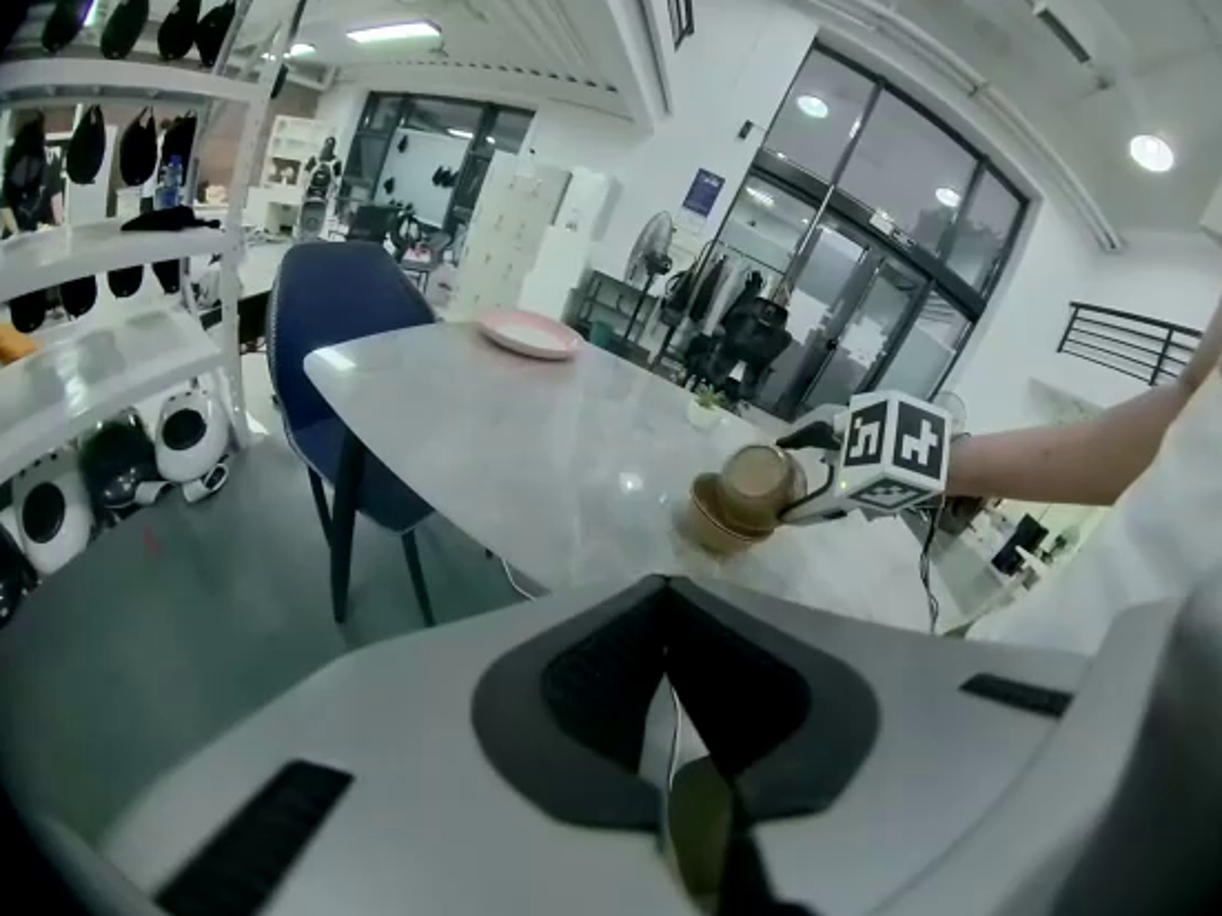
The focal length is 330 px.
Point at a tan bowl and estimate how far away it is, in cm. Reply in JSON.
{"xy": [701, 524], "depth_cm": 37.1}
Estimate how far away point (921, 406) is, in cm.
22.6
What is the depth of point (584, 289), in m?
3.393
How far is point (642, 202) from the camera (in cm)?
323.1
